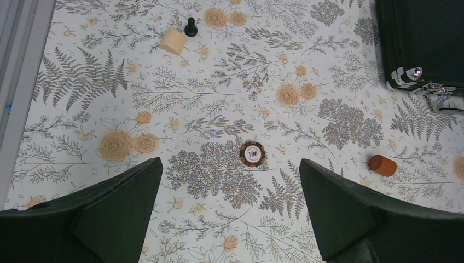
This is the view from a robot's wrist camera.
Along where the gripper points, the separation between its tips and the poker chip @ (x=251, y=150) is 0.133 meters.
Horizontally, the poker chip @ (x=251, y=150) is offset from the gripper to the right.
